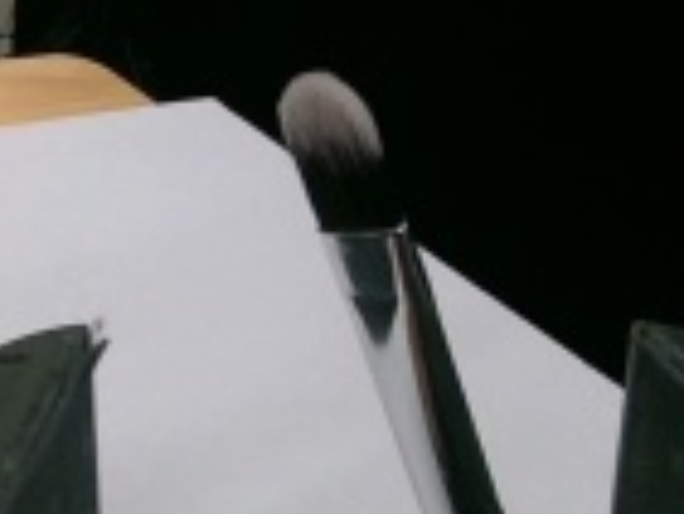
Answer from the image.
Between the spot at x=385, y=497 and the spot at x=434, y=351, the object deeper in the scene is the spot at x=385, y=497.
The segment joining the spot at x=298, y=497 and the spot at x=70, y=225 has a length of 162 mm.
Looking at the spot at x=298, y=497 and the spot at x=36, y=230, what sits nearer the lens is the spot at x=298, y=497.
